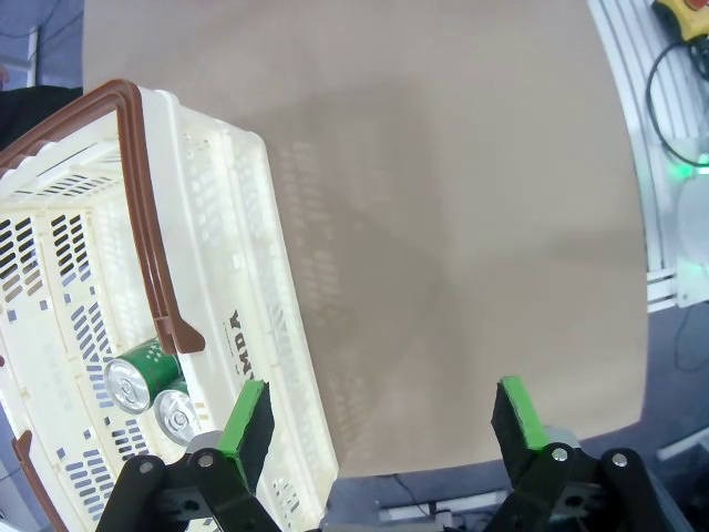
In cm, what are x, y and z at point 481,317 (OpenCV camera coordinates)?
(12.2, 4.2, 36.9)

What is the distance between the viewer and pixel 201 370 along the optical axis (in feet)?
0.68

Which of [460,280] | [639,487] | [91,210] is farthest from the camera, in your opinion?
[91,210]

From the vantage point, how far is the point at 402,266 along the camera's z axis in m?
0.37

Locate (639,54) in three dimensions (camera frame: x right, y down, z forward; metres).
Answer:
(0.409, -0.312, 0.406)

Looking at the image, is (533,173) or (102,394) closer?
(533,173)

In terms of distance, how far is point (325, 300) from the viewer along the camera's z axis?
0.39 metres

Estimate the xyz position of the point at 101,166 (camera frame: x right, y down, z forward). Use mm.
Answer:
(-216, -91, 290)

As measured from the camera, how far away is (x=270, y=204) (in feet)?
1.20

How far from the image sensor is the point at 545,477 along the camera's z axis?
0.08m

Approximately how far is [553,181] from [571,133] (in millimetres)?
52

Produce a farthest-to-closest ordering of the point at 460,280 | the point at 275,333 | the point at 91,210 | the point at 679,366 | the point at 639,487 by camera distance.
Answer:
1. the point at 679,366
2. the point at 91,210
3. the point at 460,280
4. the point at 275,333
5. the point at 639,487

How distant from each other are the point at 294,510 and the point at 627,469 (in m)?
0.29

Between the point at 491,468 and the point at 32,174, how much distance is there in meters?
1.51

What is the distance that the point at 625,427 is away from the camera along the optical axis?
363 millimetres

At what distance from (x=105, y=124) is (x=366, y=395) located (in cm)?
33.4

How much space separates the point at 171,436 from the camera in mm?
287

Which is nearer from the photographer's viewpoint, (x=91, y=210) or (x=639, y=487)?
(x=639, y=487)

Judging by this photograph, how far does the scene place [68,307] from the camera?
357mm

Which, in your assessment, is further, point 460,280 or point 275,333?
point 460,280

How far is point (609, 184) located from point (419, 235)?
199 mm

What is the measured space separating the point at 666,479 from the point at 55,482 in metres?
2.04

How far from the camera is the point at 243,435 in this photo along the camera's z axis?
10.0 centimetres
